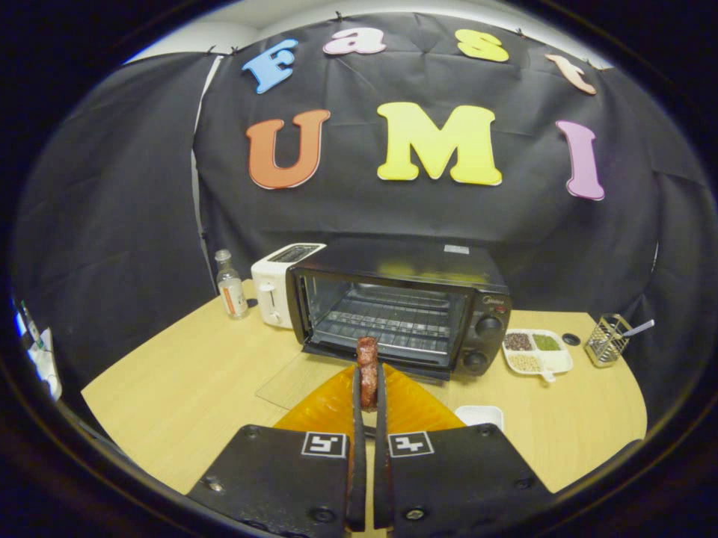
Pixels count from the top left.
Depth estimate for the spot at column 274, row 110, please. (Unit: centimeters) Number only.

63.6

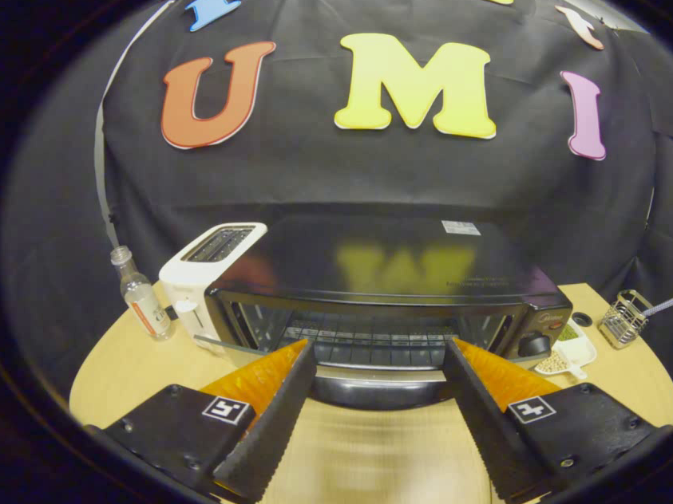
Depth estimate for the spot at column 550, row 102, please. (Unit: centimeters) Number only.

33.8

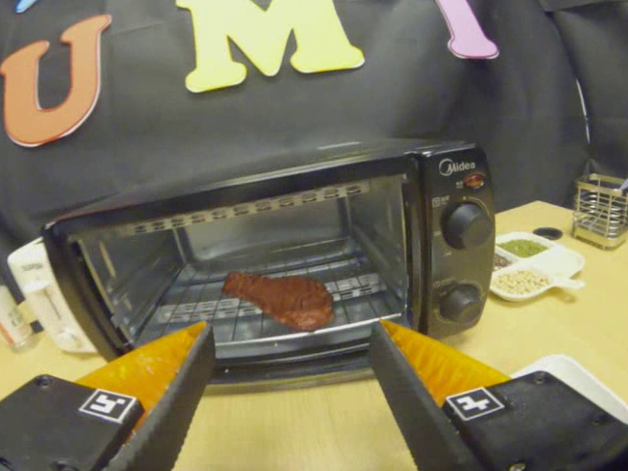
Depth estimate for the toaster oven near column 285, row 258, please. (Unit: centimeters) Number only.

39.5

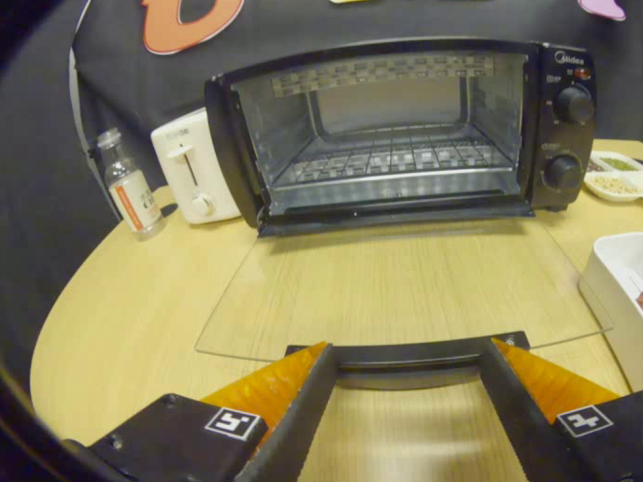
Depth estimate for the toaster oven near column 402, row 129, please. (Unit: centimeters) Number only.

39.7

